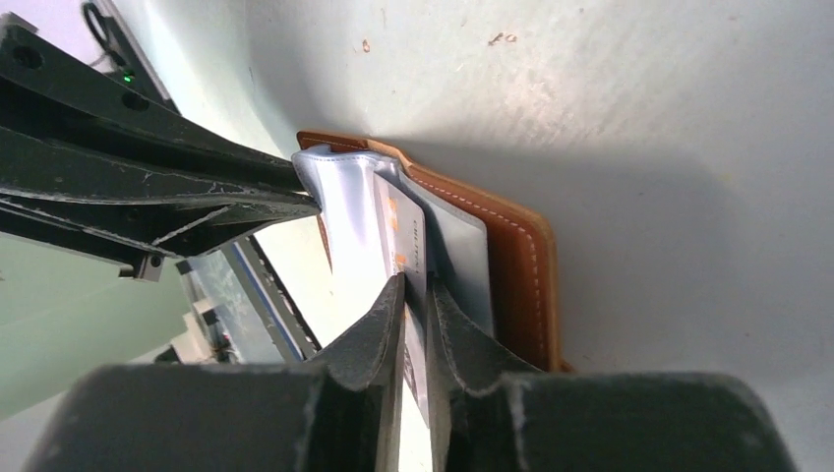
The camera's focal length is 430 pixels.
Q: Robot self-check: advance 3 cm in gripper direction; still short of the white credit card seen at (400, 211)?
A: No
